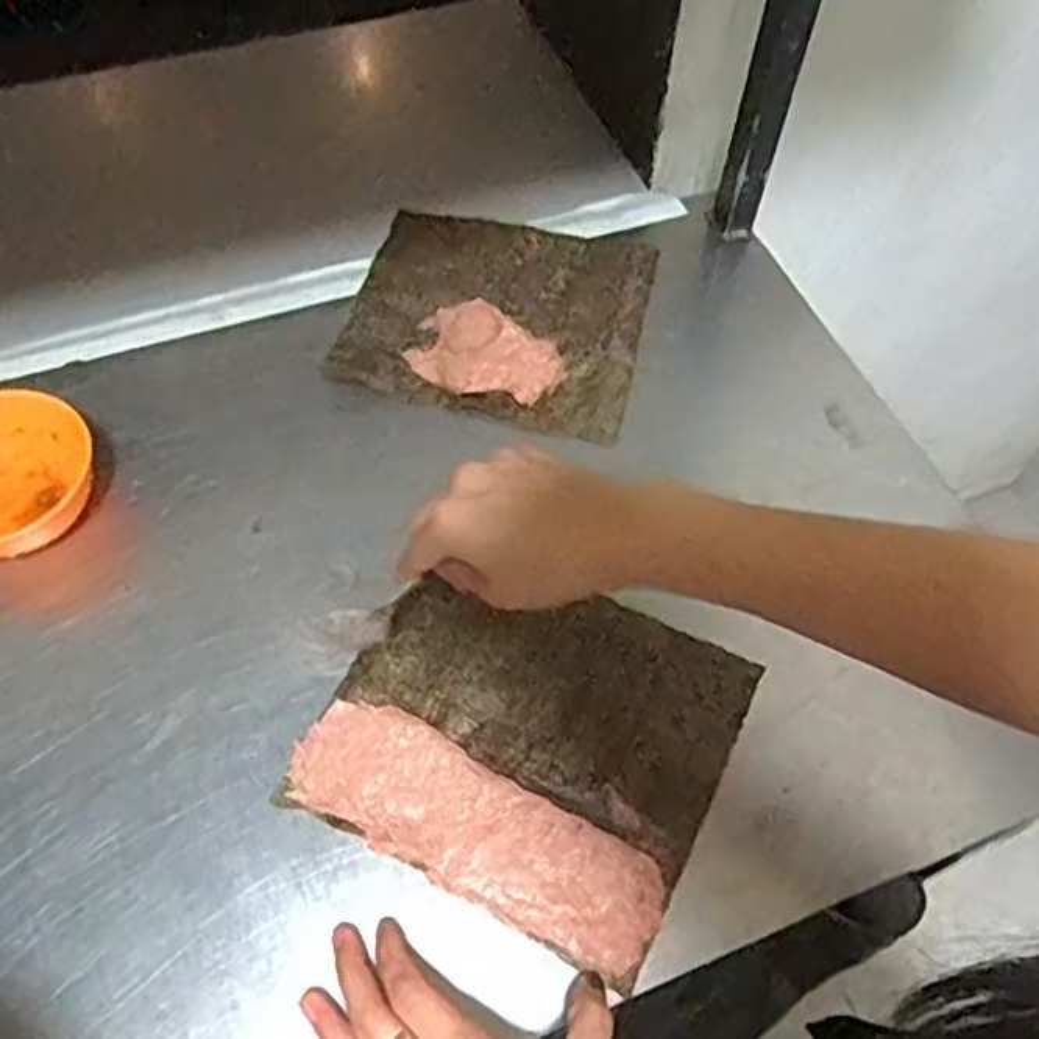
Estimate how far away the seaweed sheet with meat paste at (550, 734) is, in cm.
49.2
